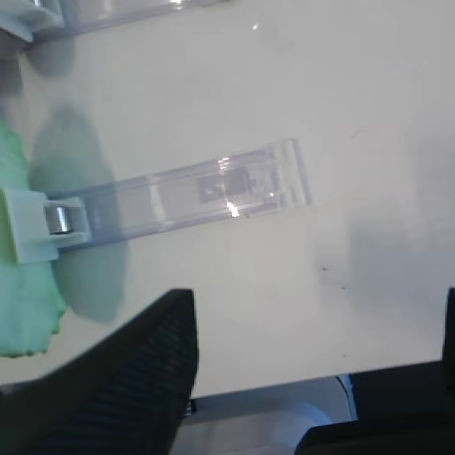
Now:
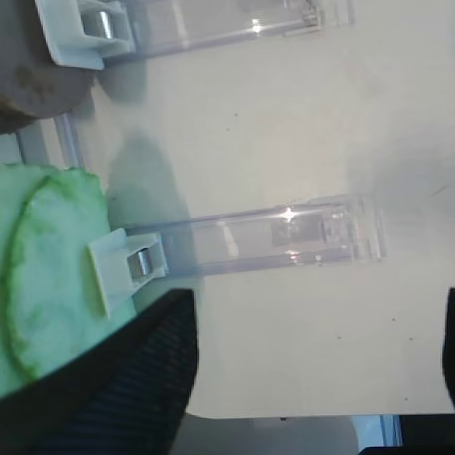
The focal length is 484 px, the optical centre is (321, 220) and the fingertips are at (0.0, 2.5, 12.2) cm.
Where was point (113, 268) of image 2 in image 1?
[28, 217]
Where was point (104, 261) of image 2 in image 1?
[18, 209]
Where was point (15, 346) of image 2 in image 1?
out of view
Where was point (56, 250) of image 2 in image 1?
out of view
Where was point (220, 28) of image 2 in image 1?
[143, 3]
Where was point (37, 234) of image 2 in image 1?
out of view
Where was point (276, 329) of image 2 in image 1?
[204, 291]
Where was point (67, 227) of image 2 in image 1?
out of view
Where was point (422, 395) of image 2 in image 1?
[363, 350]
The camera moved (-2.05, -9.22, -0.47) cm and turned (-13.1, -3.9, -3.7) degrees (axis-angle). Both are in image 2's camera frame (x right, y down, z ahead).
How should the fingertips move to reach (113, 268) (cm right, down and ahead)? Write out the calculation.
Same point in image 1: (28, 217)
Lens distortion: small
Corrected for the turn = (28, 217) rotated by (13.1, 3.9, 3.7) degrees = (67, 88)
Shift in y = 88 − 268 = -180 px
Pixels from centre = 88 − 220 = -132 px
Depth = (focal length × move down − pixels from centre × move ahead) / shift = (484 × (-9.22) − (-132) × (-0.47)) / (-180) = (-4462.48 − 62.04) / (-180) = -4524.52 / (-180) = 25.1 cm
Right of the camera = (x − centre x) × depth / focal length = (113 − 321) × 25.1 / 484 = -10.8 cm
Down from the camera = (y − centre y) × depth / focal length = (268 − 220) × 25.1 / 484 = 2.5 cm
Offset = (right, down, depth) − fingertips = (-10.8, 2.5, 25.1) − (0.0, 2.5, 12.2) = (-10.8, 0.0, 12.9) cm
Would closing now pinch that exact spot? no
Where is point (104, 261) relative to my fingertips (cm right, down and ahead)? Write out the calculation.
Same point in image 1: (18, 209)
Lens distortion: small
Corrected for the turn = (18, 209) rotated by (13.1, 3.9, 3.7) degrees = (57, 80)
Shift in y = 80 − 261 = -181 px
Pixels from centre = 80 − 220 = -140 px
Depth = (focal length × move down − pixels from centre × move ahead) / shift = (484 × (-9.22) − (-140) × (-0.47)) / (-181) = (-4462.48 − 65.8) / (-181) = -4528.28 / (-181) = 25.0 cm
Right of the camera = (x − centre x) × depth / focal length = (104 − 321) × 25.0 / 484 = -11.2 cm
Down from the camera = (y − centre y) × depth / focal length = (261 − 220) × 25.0 / 484 = 2.1 cm
Offset = (right, down, depth) − fingertips = (-11.2, 2.1, 25.0) − (0.0, 2.5, 12.2) = (-11.2, -0.4, 12.8) cm
Would closing now pinch that exact spot? no
